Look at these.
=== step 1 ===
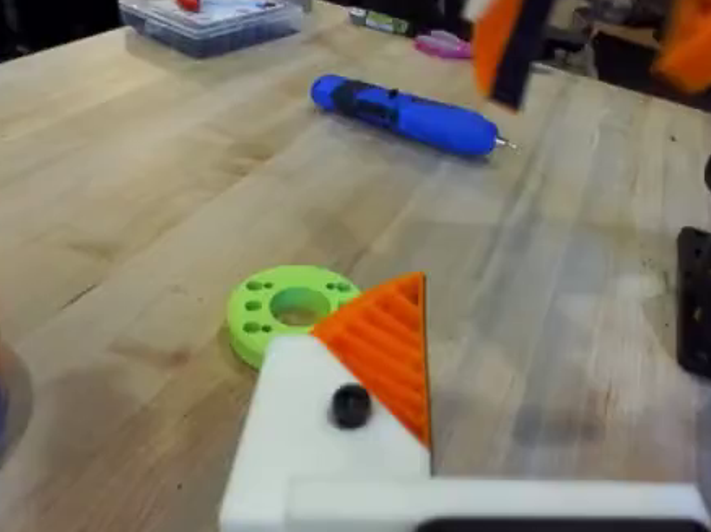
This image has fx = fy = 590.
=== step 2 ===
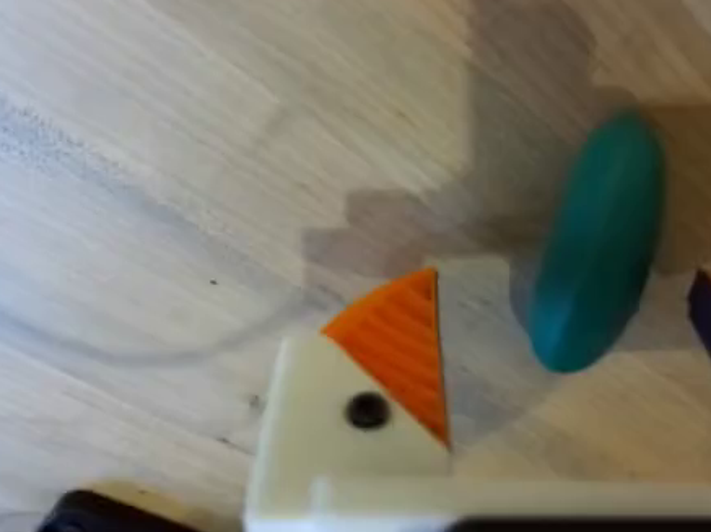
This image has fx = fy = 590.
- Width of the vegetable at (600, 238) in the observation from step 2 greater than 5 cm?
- No
